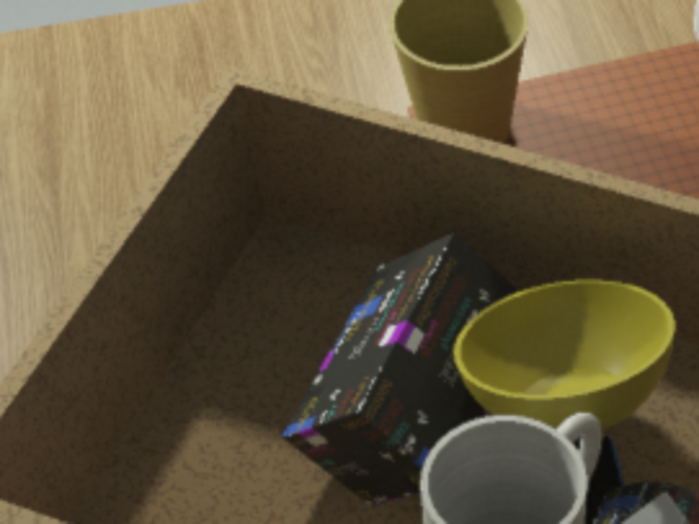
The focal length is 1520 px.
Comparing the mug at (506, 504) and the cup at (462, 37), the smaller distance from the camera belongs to the mug.
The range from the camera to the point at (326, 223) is 0.96 metres.
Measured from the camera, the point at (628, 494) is 0.75 metres away.
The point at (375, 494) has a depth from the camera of 0.83 metres.
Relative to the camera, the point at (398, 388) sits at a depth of 0.78 metres.
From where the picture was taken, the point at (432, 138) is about 0.85 metres away.
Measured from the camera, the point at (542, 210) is 0.86 metres away.
